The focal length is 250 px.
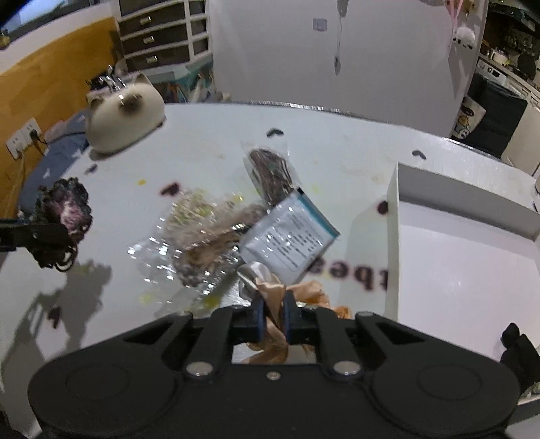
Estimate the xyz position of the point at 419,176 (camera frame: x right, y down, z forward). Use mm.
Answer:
(187, -76, 281)

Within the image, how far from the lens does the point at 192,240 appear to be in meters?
0.217

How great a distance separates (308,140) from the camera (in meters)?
0.397

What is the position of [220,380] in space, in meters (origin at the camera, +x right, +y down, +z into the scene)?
(-0.013, 0.034, 0.051)

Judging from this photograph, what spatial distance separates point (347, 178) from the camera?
340 millimetres

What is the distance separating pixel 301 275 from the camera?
0.253 meters

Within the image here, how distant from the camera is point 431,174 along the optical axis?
0.275 meters

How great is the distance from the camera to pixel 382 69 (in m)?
0.808

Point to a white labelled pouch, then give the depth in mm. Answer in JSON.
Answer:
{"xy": [290, 236], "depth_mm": 254}

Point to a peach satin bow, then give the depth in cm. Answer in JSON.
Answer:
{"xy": [275, 297], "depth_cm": 12.3}

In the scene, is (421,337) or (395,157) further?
(395,157)

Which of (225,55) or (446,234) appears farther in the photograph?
(225,55)

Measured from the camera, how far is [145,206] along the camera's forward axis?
314 millimetres

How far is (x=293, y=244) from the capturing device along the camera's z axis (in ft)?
0.828

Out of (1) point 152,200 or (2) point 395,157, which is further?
(2) point 395,157

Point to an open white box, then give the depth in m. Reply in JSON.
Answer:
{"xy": [469, 256], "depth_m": 0.252}

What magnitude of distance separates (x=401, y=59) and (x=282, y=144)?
0.841 meters

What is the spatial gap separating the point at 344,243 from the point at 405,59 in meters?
0.974

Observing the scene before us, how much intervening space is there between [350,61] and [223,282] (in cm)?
102.8

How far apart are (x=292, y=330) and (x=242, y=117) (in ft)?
1.494
